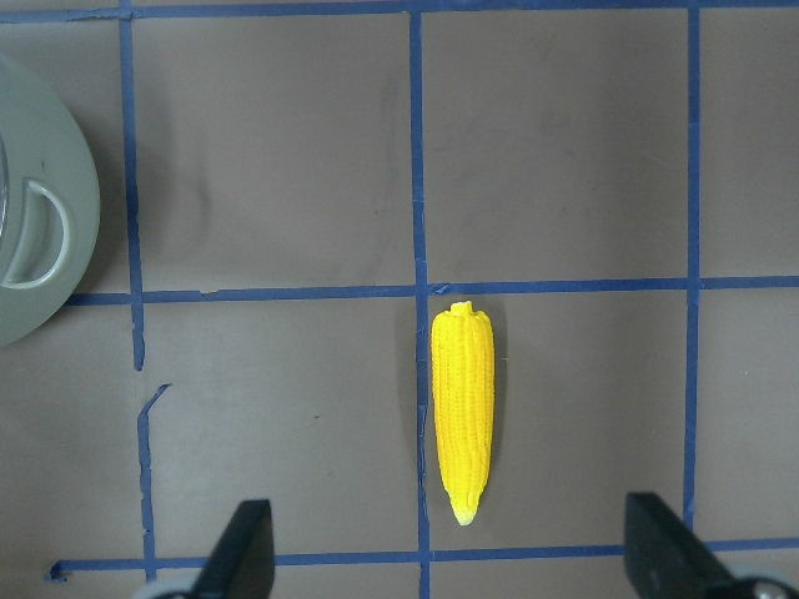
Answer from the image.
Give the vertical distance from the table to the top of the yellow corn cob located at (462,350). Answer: about 1.8 inches
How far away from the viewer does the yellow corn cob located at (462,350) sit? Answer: about 18.0 inches
